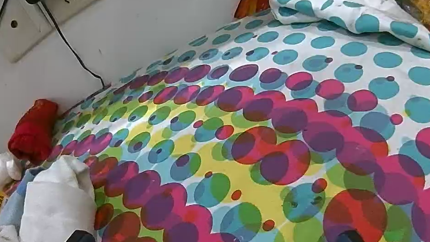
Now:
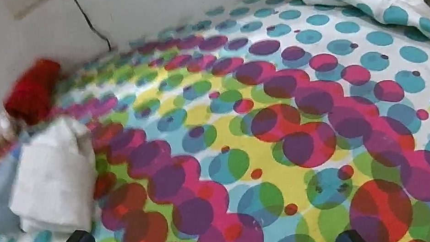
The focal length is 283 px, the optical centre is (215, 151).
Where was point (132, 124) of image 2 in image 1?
[126, 158]
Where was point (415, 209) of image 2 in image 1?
[390, 213]
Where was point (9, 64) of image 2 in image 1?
[10, 107]
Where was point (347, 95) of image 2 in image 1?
[321, 110]
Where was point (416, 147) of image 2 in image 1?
[390, 153]
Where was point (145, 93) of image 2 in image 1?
[136, 127]
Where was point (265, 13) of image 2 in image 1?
[245, 37]
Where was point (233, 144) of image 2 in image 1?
[215, 169]
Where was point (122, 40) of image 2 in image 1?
[114, 77]
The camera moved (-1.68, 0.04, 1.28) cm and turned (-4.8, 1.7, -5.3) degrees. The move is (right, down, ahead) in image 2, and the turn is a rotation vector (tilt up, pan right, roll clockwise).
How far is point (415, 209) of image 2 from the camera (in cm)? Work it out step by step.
In image 1: (390, 213)
Lens distortion: too large to triangulate
Depth by eye ≈ 10.7 cm
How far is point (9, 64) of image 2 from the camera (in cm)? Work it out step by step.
In image 1: (10, 107)
Lens distortion: too large to triangulate
Depth by eye ≈ 31.9 cm
